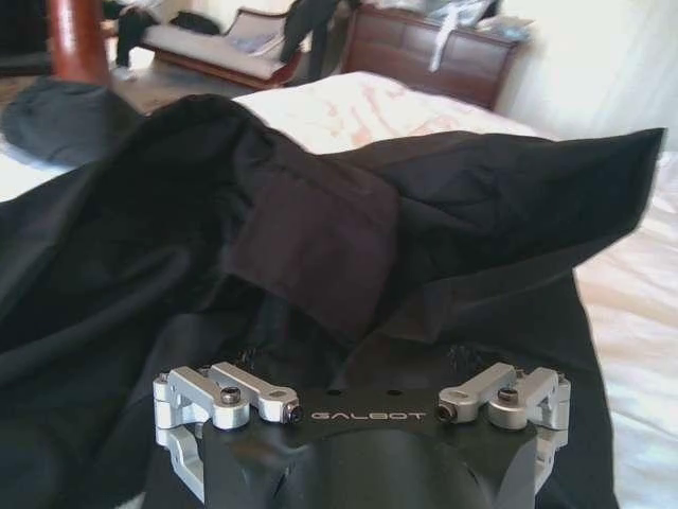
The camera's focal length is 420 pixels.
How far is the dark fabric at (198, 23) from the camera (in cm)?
357.9
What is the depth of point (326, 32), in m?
2.737
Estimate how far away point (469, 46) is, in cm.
274.4
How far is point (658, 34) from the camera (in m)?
2.734
